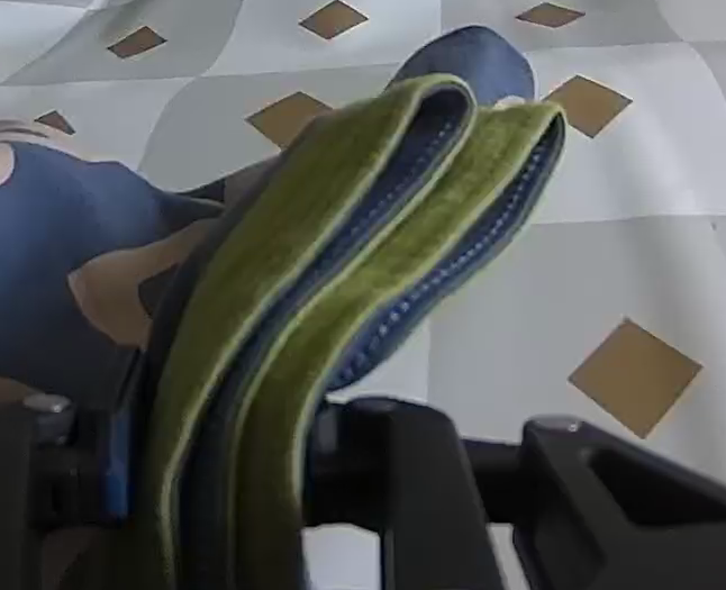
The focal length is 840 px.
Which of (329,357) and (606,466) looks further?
(329,357)

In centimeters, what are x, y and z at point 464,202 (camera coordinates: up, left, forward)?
(1.4, -1.6, 12.9)

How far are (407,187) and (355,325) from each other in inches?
0.94

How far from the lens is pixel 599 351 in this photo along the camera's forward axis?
13.62 inches

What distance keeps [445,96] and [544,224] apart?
0.924 feet

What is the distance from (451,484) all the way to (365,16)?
0.60 m

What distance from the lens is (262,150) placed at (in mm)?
464

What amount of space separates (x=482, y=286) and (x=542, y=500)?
0.970ft

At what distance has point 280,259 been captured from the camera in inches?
4.73

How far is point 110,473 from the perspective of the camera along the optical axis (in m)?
0.10

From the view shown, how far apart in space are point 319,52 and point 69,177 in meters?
0.42

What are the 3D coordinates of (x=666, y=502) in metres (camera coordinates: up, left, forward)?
(-0.022, -0.032, 0.083)

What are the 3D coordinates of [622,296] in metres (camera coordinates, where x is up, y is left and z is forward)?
(-0.003, -0.117, 0.365)

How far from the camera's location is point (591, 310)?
361mm

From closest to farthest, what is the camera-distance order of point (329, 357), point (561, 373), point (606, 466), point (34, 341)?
point (606, 466) → point (329, 357) → point (34, 341) → point (561, 373)

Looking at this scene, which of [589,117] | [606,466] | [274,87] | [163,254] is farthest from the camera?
[274,87]

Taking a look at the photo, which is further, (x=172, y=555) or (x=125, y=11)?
(x=125, y=11)

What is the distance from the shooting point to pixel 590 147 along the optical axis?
1.431 ft

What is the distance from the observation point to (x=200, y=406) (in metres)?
0.11

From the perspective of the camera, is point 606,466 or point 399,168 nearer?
point 606,466

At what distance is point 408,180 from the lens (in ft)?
0.42

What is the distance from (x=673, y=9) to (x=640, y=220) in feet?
0.91

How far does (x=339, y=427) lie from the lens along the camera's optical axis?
10.8cm
